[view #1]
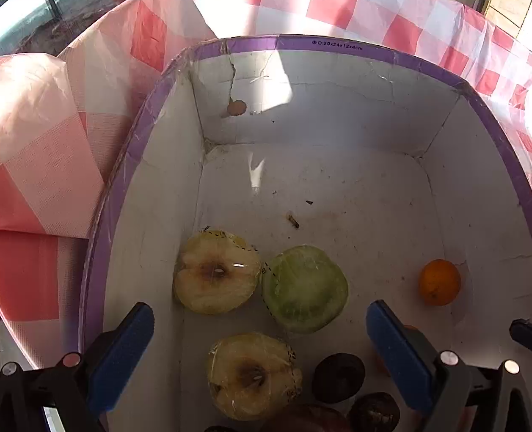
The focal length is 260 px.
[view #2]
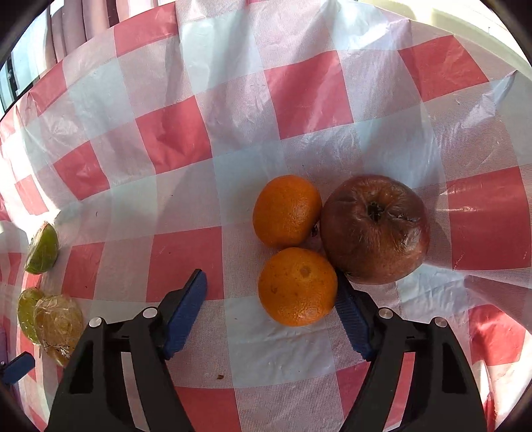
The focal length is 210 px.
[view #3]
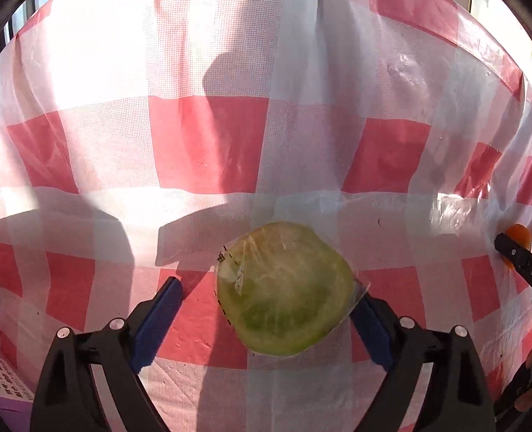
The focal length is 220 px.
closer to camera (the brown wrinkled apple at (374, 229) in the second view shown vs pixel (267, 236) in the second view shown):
brown wrinkled apple at (374, 229) in the second view shown
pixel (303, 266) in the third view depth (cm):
8.9
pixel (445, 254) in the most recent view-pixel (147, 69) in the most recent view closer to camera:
pixel (147, 69) in the most recent view
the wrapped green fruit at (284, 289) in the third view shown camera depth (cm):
8.5
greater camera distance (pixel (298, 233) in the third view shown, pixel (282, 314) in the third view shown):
pixel (298, 233) in the third view shown
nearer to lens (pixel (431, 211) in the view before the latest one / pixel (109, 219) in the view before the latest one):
pixel (431, 211) in the view before the latest one
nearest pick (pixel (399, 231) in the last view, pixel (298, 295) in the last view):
pixel (298, 295) in the last view
